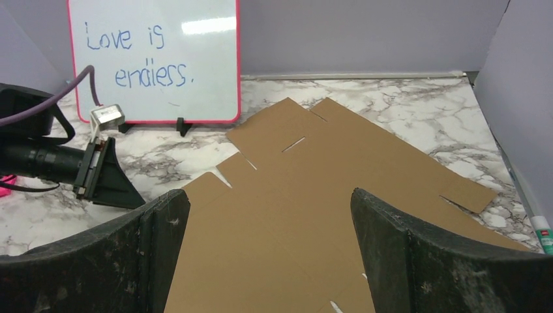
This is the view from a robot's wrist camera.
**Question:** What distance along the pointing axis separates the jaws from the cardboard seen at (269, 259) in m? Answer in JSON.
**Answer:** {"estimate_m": 0.074}

